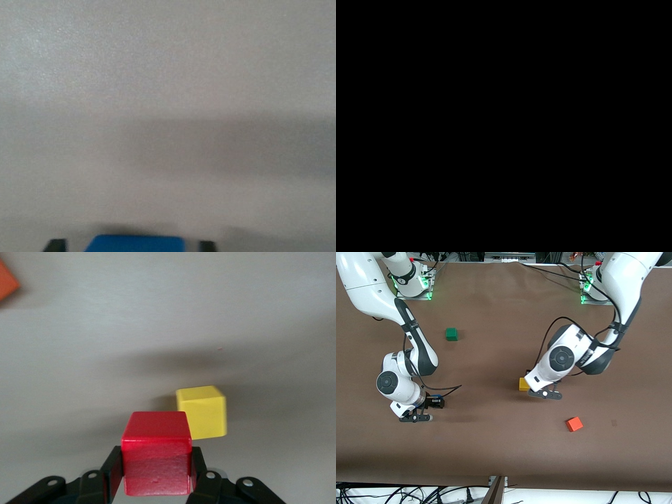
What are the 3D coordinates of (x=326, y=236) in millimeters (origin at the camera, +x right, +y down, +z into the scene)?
(78, 54, 173)

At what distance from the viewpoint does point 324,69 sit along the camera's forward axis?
16.5 centimetres

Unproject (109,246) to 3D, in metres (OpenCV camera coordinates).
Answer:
(-0.028, 0.058, 0.167)

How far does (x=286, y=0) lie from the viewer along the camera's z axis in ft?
0.53

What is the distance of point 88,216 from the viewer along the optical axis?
18.0 centimetres

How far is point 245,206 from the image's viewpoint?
17.4 cm

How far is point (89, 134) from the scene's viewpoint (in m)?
0.17

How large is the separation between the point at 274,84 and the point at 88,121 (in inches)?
3.63

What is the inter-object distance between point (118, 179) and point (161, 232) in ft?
0.12

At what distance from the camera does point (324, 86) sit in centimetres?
16.5

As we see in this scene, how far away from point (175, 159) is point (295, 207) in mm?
63

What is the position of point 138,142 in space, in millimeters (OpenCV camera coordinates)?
(-15, 9, 174)

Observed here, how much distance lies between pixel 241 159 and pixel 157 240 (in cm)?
5.8

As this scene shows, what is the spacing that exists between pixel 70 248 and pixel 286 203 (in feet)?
0.37

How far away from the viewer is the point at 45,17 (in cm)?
17.1

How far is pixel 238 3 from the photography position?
6.46 inches

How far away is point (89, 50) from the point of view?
6.74 inches
